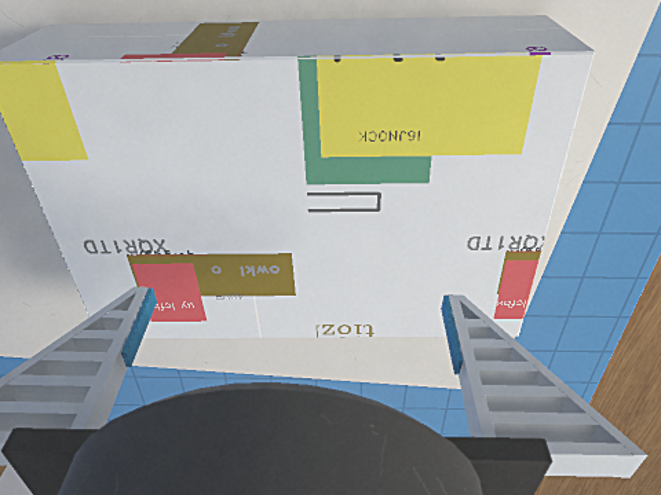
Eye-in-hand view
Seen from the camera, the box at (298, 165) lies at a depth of 0.189 meters.
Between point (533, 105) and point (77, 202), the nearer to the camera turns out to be point (533, 105).
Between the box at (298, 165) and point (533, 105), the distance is 0.085 meters.
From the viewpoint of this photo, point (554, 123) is 0.176 meters away.
